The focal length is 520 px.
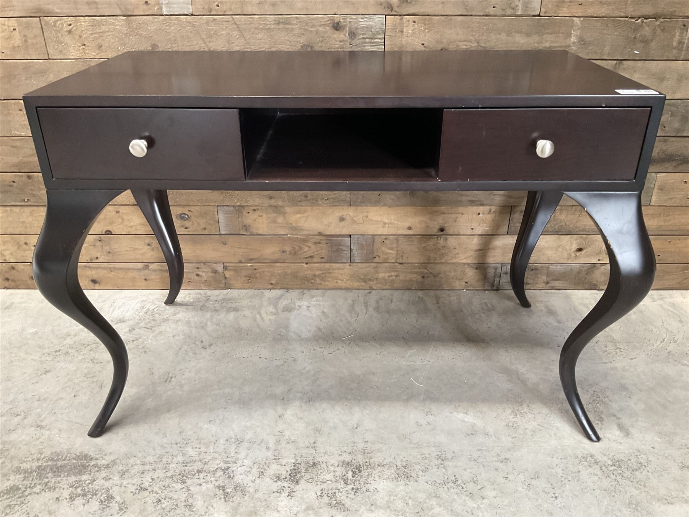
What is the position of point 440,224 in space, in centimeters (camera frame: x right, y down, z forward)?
(31, -11, 167)

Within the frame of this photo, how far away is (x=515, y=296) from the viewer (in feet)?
5.74

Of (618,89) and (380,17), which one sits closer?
(618,89)

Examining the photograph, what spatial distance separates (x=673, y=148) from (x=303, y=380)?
1.27 m

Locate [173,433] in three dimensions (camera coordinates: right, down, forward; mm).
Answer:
(-399, 410, 1215)

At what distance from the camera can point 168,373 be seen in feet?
4.63

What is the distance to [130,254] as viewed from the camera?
68.4 inches

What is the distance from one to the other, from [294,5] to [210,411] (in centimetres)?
107

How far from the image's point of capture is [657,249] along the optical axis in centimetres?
170

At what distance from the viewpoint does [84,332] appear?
1.57 meters

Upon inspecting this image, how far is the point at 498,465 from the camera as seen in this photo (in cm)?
113

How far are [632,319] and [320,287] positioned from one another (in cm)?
100

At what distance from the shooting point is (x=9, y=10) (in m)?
1.40

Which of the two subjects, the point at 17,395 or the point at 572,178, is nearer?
the point at 572,178

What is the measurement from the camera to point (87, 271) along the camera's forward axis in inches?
70.0

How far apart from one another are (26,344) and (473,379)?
1283mm

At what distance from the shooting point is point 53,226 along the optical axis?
1.02 meters

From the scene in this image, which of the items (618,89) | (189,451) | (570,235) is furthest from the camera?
(570,235)

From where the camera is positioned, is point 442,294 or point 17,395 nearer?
point 17,395

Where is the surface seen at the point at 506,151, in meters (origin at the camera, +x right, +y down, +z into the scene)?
(0.29, -0.19, 0.94)

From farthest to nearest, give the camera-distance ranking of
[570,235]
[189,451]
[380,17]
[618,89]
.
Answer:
[570,235]
[380,17]
[189,451]
[618,89]

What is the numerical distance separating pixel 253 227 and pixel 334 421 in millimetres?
714

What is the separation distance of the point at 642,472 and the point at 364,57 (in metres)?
1.13
